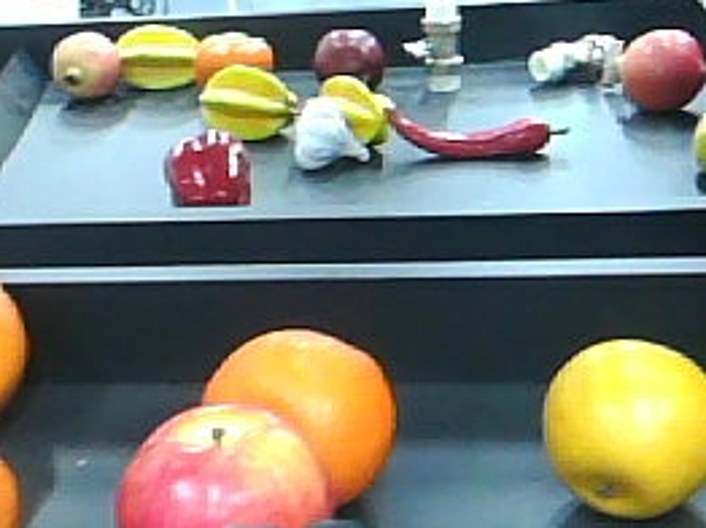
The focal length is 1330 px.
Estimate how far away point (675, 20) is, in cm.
136.4
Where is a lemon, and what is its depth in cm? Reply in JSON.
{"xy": [631, 421], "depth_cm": 59.6}
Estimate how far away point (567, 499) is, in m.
0.65
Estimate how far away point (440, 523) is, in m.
0.64
